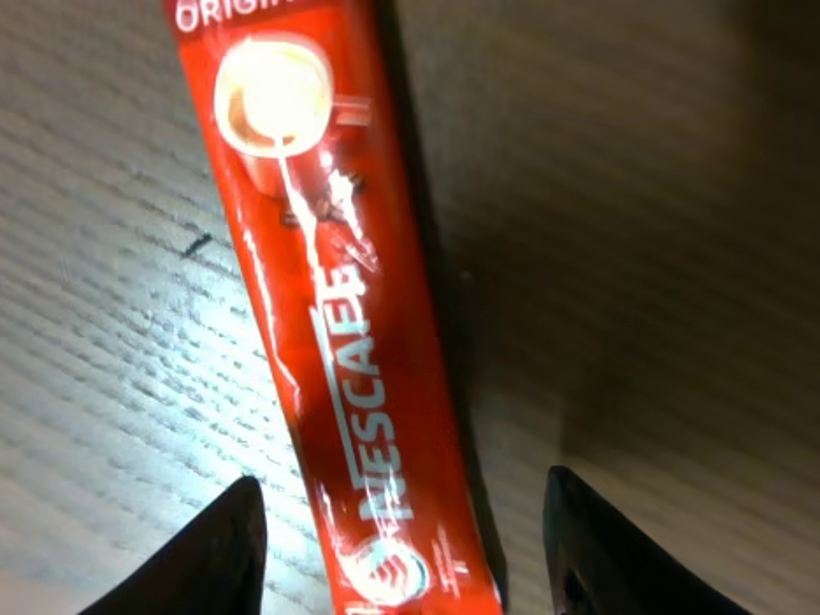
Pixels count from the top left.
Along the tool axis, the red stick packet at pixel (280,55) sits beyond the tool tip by 1.8 centimeters.
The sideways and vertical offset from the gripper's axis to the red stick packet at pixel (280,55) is 1.6 centimeters to the left and 7.1 centimeters up.
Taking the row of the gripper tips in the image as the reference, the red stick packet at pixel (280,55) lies above it.
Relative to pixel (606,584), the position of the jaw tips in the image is higher.
